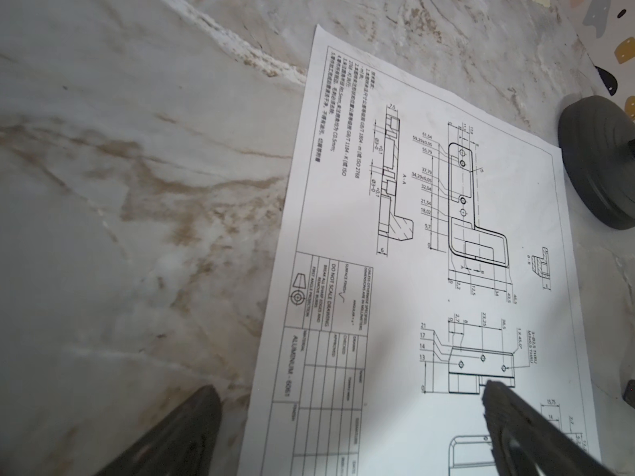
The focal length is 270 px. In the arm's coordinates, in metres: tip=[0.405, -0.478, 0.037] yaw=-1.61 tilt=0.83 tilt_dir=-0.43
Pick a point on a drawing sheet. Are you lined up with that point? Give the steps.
Drawing sheet: pixel (429, 245)
Spot straight below the gripper: (328, 390)
Gap right in the image ≈ 0.058 m
Gap up in the image ≈ 0.064 m
Image right, in the arm's axes = (cos(yaw), sin(yaw)) = (cos(-1.61), sin(-1.61)) = (-0.039, -0.999)
Image up, in the arm's axes = (-sin(yaw), cos(yaw)) = (0.999, -0.039)
Move = gap right · image right + gap up · image up = 0.058 · (-0.039, -0.999) + 0.064 · (0.999, -0.039) = (0.062, -0.060) m
New position = tip + move = (0.405, -0.478) + (0.062, -0.060) = (0.467, -0.538) m
Length of the move = √(0.062² + (-0.060)²) = 0.086 m
Lined up (within 0.02 m)? 0.086 ≥ 0.02, so no
